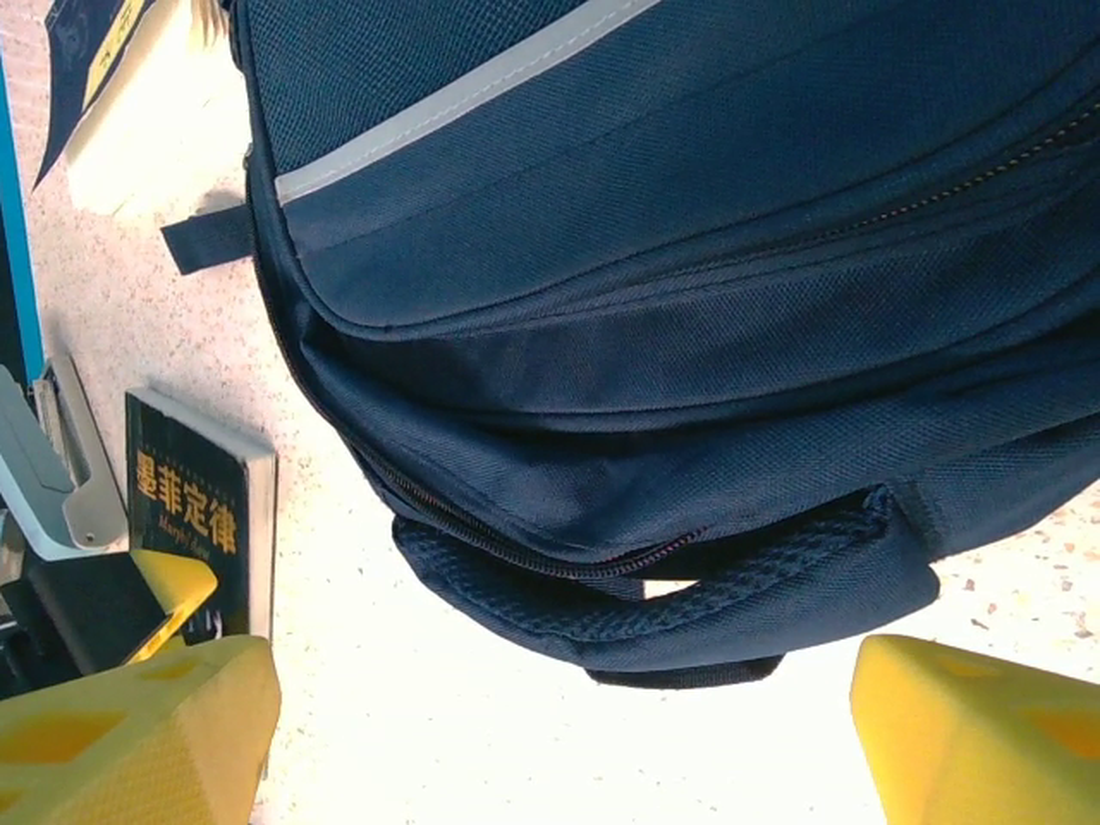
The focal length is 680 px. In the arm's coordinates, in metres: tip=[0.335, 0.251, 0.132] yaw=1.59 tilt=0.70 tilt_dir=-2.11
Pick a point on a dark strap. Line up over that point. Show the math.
Dark strap: at (212, 239)
Going straight down, the gripper lands at: (730, 556)
Gap right in the image: about -0.279 m
Gap up in the image: about 0.099 m
Image right, in the arm's axes = (cos(yaw), sin(yaw)) = (cos(1.59), sin(1.59)) = (-0.019, 1.000)
Image up, in the arm's axes = (-sin(yaw), cos(yaw)) = (-1.000, -0.019)
Move = gap right * image right + gap up * image up = -0.279 * (-0.019, 1.000) + 0.099 * (-1.000, -0.019) = (-0.094, -0.281) m
Goal = tip + move = (0.335, 0.251) + (-0.094, -0.281) = (0.241, -0.030) m
Distance to move = sqrt((-0.094)^2 + (-0.281)^2) = 0.296 m
Lined up before moving (within 0.02 m)? 0.296 >= 0.02, so no
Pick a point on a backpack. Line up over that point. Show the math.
Backpack: at (853, 344)
Going straight down, the gripper lands at: (730, 556)
Gap right in the image: about 0.025 m
Gap up in the image: about 0.045 m
Image right, in the arm's axes = (cos(yaw), sin(yaw)) = (cos(1.59), sin(1.59)) = (-0.019, 1.000)
Image up, in the arm's axes = (-sin(yaw), cos(yaw)) = (-1.000, -0.019)
Move = gap right * image right + gap up * image up = 0.025 * (-0.019, 1.000) + 0.045 * (-1.000, -0.019) = (-0.045, 0.024) m
Goal = tip + move = (0.335, 0.251) + (-0.045, 0.024) = (0.290, 0.275) m
Distance to move = sqrt((-0.045)^2 + 0.024^2) = 0.051 m
Lined up before moving (within 0.02 m)? 0.051 >= 0.02, so no
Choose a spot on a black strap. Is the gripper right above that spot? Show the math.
Black strap: at (739, 671)
Going straight down, the gripper lands at: (730, 556)
Gap right in the image: about -0.005 m
Gap up in the image: about -0.035 m
Image right, in the arm's axes = (cos(yaw), sin(yaw)) = (cos(1.59), sin(1.59)) = (-0.019, 1.000)
Image up, in the arm's axes = (-sin(yaw), cos(yaw)) = (-1.000, -0.019)
Move = gap right * image right + gap up * image up = -0.005 * (-0.019, 1.000) + (-0.035) * (-1.000, -0.019) = (0.035, -0.004) m
Goal = tip + move = (0.335, 0.251) + (0.035, -0.004) = (0.370, 0.247) m
Distance to move = sqrt(0.035^2 + (-0.004)^2) = 0.035 m
Lined up (within 0.02 m)? 0.035 >= 0.02, so no
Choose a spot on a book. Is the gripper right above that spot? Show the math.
Book: at (200, 476)
Going straight down, the gripper lands at: (730, 556)
Gap right in the image: about -0.320 m
Gap up in the image: about -0.024 m (measured in the arm's xy plane; from this camera angle, the point appears above the landing spot)
Image right, in the arm's axes = (cos(yaw), sin(yaw)) = (cos(1.59), sin(1.59)) = (-0.019, 1.000)
Image up, in the arm's axes = (-sin(yaw), cos(yaw)) = (-1.000, -0.019)
Move = gap right * image right + gap up * image up = -0.320 * (-0.019, 1.000) + (-0.024) * (-1.000, -0.019) = (0.030, -0.320) m
Goal = tip + move = (0.335, 0.251) + (0.030, -0.320) = (0.365, -0.069) m
Distance to move = sqrt(0.030^2 + (-0.320)^2) = 0.321 m
Lined up (within 0.02 m)? 0.321 >= 0.02, so no
